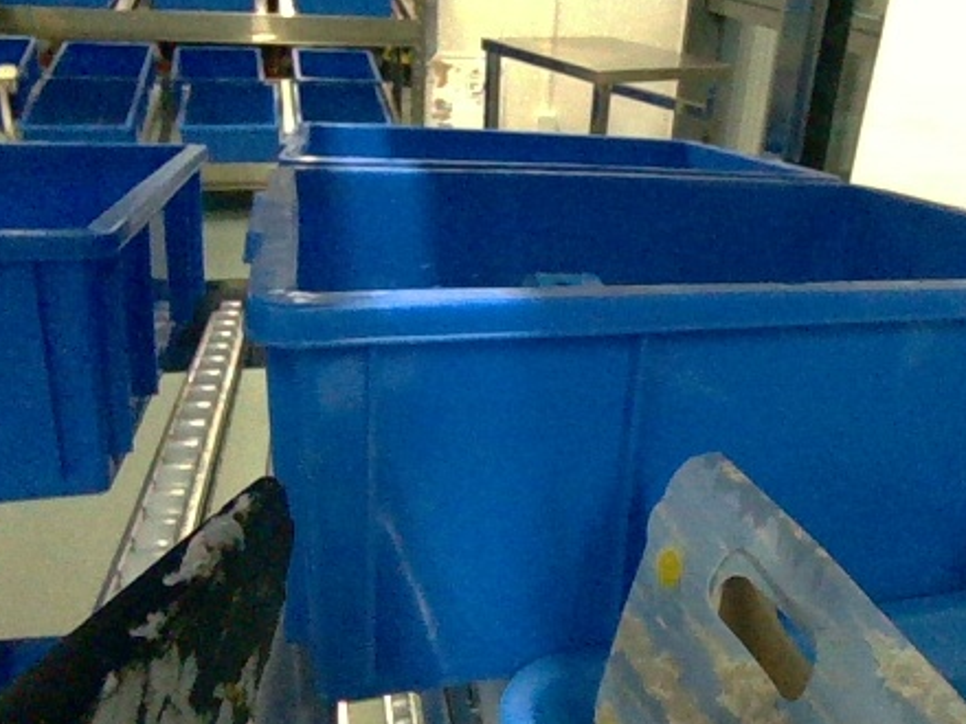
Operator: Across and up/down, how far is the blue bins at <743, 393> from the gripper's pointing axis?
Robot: Right by 2.2 inches; down by 5.7 inches.
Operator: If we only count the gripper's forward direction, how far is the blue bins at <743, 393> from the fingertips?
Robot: 8.4 inches.
